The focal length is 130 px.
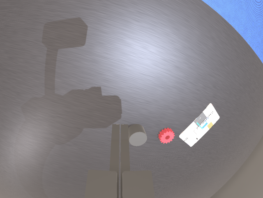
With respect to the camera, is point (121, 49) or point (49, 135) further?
point (49, 135)

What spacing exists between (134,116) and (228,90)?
0.19m

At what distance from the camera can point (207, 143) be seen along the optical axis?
0.856ft

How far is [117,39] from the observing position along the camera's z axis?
15.5cm

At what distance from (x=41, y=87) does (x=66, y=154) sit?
0.13 m

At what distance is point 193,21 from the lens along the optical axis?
0.16 metres

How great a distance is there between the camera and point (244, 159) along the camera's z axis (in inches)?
14.49

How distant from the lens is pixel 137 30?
0.15m

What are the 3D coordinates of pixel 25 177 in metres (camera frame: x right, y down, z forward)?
(-0.271, 0.205, 0.227)

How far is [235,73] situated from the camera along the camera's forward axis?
20.4cm

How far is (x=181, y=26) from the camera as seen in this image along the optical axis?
16.0 centimetres

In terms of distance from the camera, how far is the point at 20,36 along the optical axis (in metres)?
0.13

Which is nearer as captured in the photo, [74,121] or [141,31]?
[141,31]

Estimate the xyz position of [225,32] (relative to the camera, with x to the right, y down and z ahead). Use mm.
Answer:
(161, -112, 170)

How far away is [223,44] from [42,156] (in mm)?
390

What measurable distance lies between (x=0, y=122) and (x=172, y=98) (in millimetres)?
316

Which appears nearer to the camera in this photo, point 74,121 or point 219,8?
point 74,121
